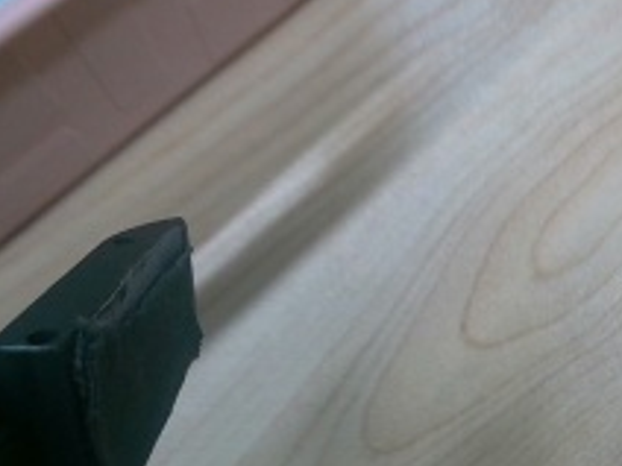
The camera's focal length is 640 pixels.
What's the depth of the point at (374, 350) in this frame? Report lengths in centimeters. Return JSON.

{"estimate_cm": 13.4}

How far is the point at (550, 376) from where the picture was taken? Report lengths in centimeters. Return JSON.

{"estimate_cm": 12.6}

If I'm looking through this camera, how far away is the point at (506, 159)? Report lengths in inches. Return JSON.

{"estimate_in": 5.8}

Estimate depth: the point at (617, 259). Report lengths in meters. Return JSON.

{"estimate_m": 0.134}

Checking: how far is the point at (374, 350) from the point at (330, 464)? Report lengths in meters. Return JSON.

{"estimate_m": 0.025}

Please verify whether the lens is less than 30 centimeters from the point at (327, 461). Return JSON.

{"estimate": true}

